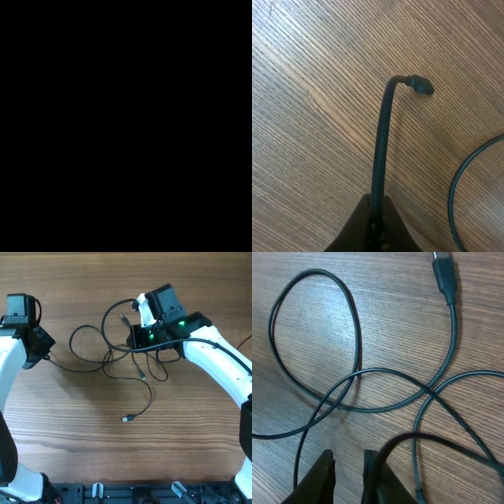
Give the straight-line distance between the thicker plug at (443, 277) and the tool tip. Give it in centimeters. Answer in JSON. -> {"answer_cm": 15.2}
